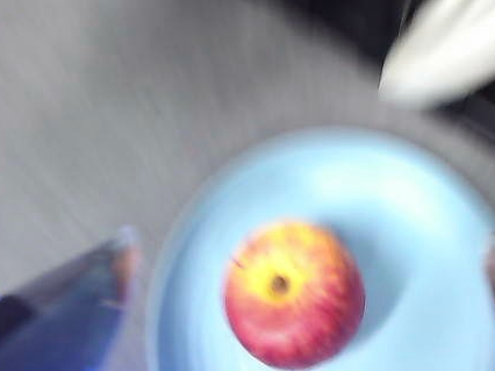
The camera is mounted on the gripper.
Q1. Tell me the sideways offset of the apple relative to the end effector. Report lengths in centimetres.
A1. left: 0.8 centimeters

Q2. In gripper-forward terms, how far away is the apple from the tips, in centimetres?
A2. 8.4 centimeters

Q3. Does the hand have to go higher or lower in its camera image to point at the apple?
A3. down

